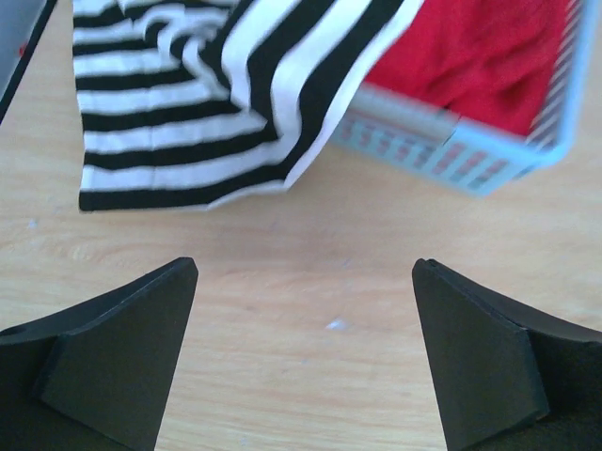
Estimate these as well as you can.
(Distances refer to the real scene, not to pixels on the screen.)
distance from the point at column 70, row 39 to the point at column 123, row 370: 13.9 inches.
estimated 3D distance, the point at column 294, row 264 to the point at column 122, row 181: 5.6 inches.
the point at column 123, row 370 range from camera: 3.6 inches.
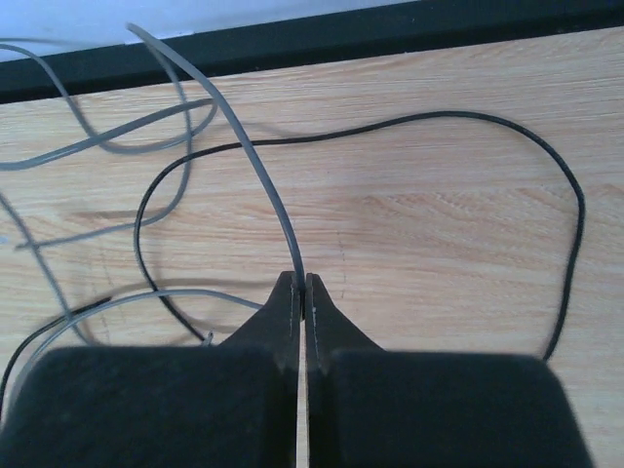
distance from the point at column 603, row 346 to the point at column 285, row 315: 5.7 inches.
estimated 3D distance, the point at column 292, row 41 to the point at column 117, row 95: 3.9 inches.
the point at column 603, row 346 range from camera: 6.3 inches.
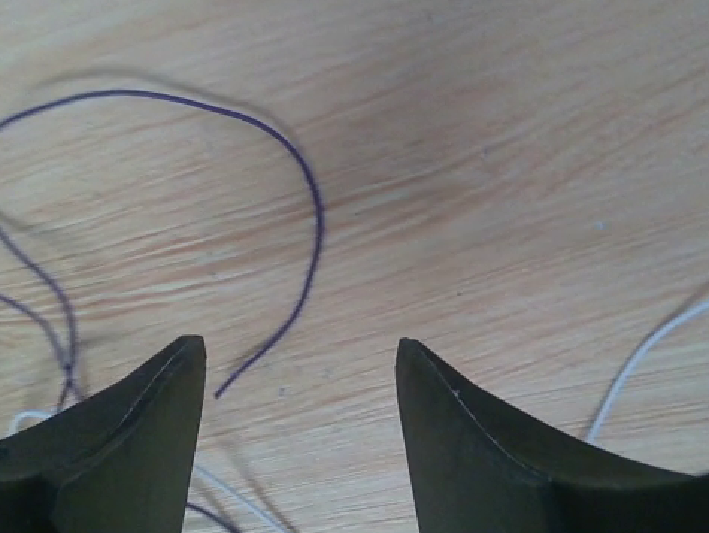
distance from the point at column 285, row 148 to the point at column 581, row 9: 3.8 inches.
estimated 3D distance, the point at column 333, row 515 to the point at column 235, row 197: 4.4 inches.
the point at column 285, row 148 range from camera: 7.5 inches.
